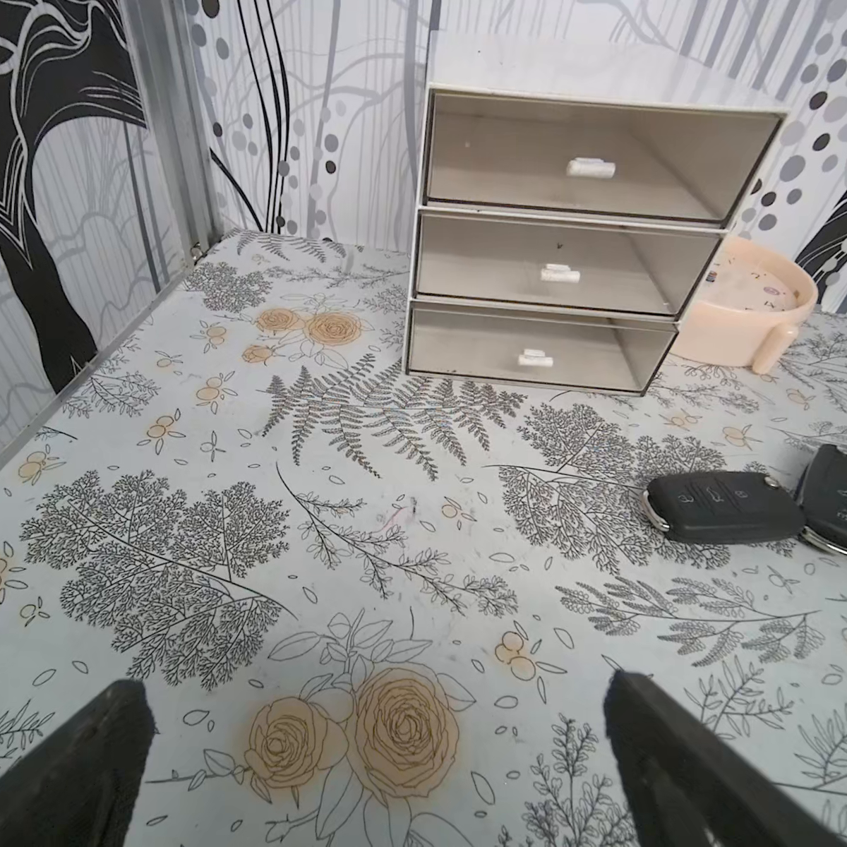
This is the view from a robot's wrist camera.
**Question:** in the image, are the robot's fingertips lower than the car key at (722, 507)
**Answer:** yes

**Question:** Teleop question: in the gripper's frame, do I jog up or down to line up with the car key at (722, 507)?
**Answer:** down

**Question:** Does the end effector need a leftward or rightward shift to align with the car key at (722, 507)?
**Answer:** right

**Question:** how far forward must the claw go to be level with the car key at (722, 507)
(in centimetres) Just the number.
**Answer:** 12.2

